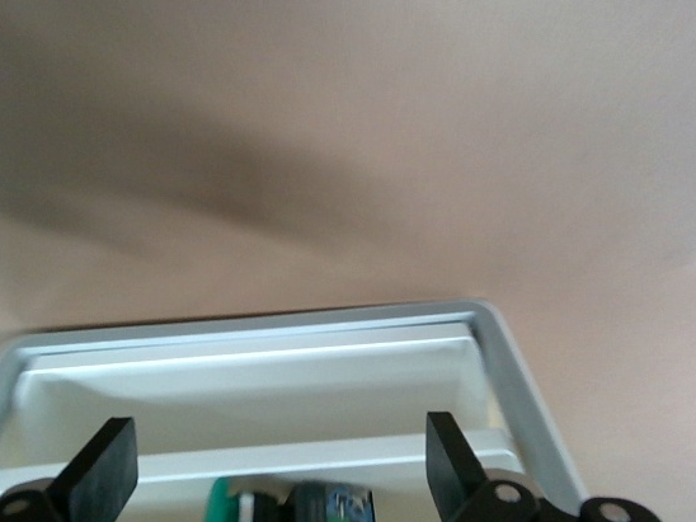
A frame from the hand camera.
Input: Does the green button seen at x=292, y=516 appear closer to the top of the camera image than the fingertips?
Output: No.
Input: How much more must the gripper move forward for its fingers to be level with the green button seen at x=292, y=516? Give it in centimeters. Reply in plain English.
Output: The forward distance from the fingertips along the tool axis to the green button seen at x=292, y=516 is 4.8 cm.
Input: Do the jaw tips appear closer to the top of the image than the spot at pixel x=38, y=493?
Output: Yes.
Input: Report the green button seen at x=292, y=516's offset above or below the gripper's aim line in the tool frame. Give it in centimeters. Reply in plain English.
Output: In the gripper frame, the vertical correction needed to align with the green button seen at x=292, y=516 is 6.6 cm down.
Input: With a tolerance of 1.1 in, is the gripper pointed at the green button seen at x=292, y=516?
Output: no
